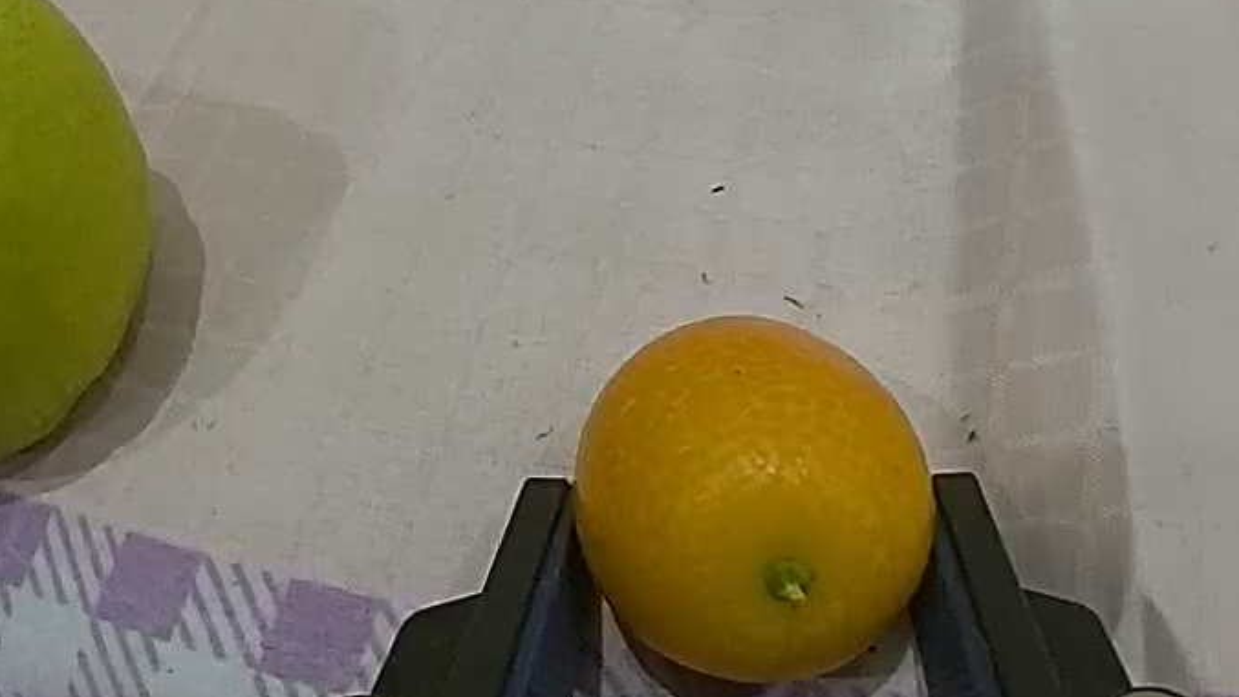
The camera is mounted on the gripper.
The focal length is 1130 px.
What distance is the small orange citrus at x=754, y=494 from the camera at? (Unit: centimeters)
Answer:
9.7
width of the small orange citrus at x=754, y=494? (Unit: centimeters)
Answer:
3.4
